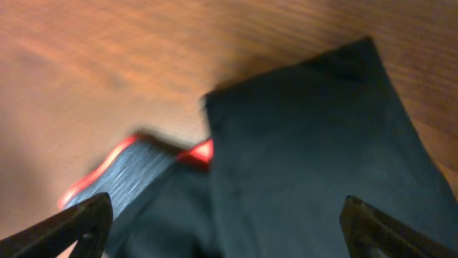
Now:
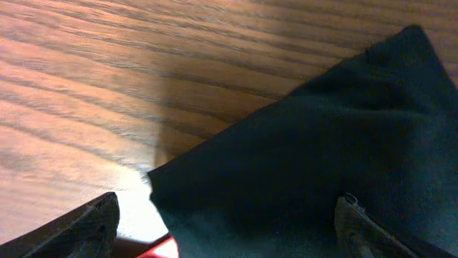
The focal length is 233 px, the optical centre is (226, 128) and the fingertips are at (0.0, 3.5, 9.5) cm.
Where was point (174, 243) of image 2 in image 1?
[211, 142]
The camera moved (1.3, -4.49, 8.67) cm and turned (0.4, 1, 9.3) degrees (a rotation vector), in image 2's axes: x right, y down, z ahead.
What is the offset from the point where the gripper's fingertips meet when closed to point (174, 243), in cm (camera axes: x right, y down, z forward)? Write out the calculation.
In image 1: (211, 142)
Lens distortion: small
Corrected for the turn = (211, 142) rotated by (-0.4, -1, -9.3) degrees = (210, 146)
Disparity in y = 146 - 243 = -97 px
Pixels from centre = 146 - 128 = 18 px
Depth = (focal length · move down - pixels from centre · move ahead) / disparity = (233 · (-4.49) - 18 · 8.67) / (-97) = (-1046.17 - 156.06) / (-97) = -1202.23 / (-97) = 12.4 cm
Right of the camera = (x - centre x) · depth / focal length = (174 - 226) · 12.4 / 233 = -2.8 cm
Down from the camera = (y - centre y) · depth / focal length = (243 - 128) · 12.4 / 233 = 6.1 cm
Offset = (right, down, depth) - fingertips = (-2.8, 6.1, 12.4) - (0.0, 3.5, 9.5) = (-2.8, 2.6, 2.9) cm
Would closing now pinch that exact spot? no
